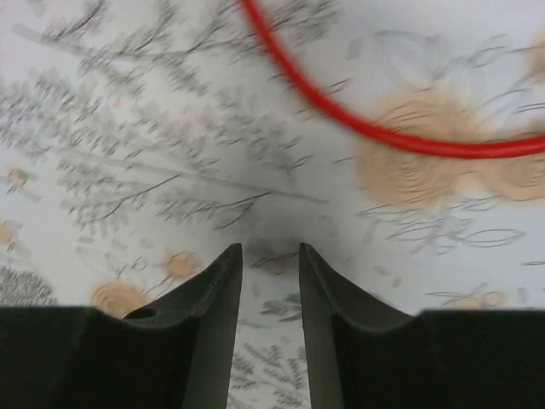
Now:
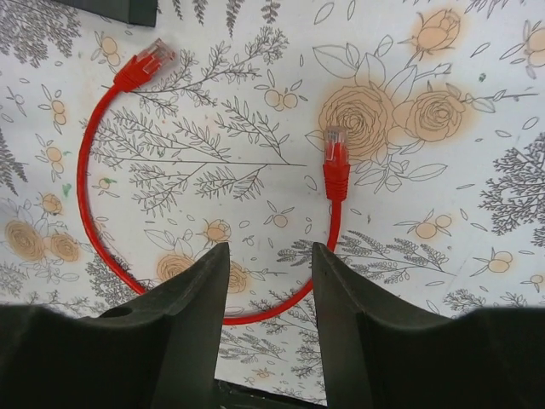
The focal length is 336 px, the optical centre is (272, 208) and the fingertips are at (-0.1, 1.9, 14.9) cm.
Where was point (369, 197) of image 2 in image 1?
[405, 256]
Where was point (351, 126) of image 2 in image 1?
[406, 160]
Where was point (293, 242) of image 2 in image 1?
[287, 294]
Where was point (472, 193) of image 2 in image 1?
[542, 273]
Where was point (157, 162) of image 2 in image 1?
[102, 160]
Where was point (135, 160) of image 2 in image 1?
[69, 152]
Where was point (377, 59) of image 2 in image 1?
[469, 70]
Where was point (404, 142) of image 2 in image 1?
[475, 195]
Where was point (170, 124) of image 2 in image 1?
[129, 109]
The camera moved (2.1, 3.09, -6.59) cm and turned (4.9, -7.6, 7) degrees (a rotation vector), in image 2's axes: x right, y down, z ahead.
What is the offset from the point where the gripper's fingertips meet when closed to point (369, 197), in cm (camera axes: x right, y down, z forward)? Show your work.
In image 1: (405, 256)
Lens distortion: small
Without the rotation = (405, 256) rotated by (-4.9, 7.6, -7) degrees = (469, 269)
Disparity in x = 469 - 369 = 100 px
Pixels from centre = 469 - 272 = 197 px
Depth = (focal length * move right - pixels from centre * move ahead) / disparity = (336 * 2.1 - 197 * (-6.59)) / 100 = (705.6 - (-1298.23)) / 100 = 2003.83 / 100 = 20.0 cm
Right of the camera = (x - centre x) * depth / focal length = (369 - 272) * 20.0 / 336 = 5.8 cm
Down from the camera = (y - centre y) * depth / focal length = (197 - 208) * 20.0 / 336 = -0.7 cm
Offset = (right, down, depth) - fingertips = (5.8, -0.7, 20.0) - (-0.1, 1.9, 14.9) = (5.9, -2.6, 5.1) cm
Between the fingers? no
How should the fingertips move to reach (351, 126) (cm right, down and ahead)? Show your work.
In image 1: (406, 160)
Lens distortion: small
Without the rotation = (406, 160) rotated by (-4.9, 7.6, -7) degrees = (453, 167)
Disparity in x = 453 - 351 = 102 px
Pixels from centre = 453 - 272 = 181 px
Depth = (focal length * move right - pixels from centre * move ahead) / disparity = (336 * 2.1 - 181 * (-6.59)) / 102 = (705.6 - (-1192.79)) / 102 = 1898.39 / 102 = 18.6 cm
Right of the camera = (x - centre x) * depth / focal length = (351 - 272) * 18.6 / 336 = 4.4 cm
Down from the camera = (y - centre y) * depth / focal length = (126 - 208) * 18.6 / 336 = -4.5 cm
Offset = (right, down, depth) - fingertips = (4.4, -4.5, 18.6) - (-0.1, 1.9, 14.9) = (4.5, -6.4, 3.7) cm
Between the fingers? no
